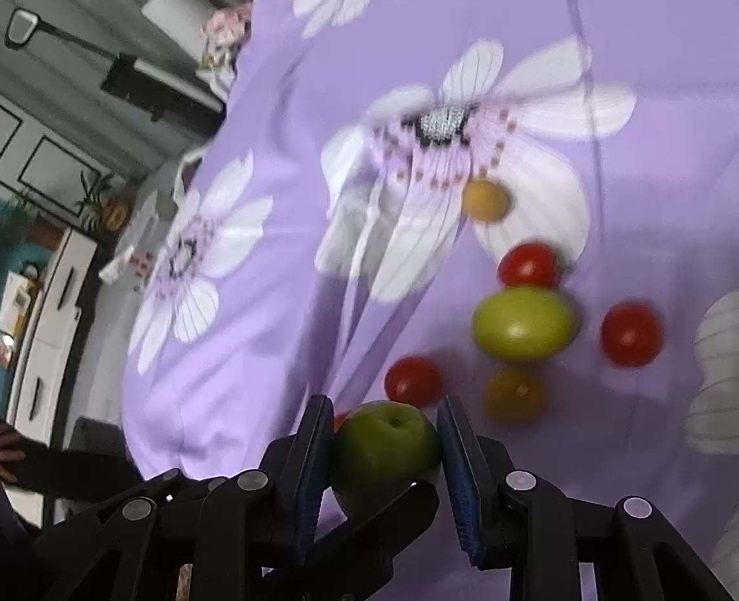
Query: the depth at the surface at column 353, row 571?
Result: 7 cm
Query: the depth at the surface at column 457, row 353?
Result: 20 cm
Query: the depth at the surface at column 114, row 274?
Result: 80 cm
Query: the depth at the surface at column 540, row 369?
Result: 17 cm
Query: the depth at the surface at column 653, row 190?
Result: 16 cm
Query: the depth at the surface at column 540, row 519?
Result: 6 cm
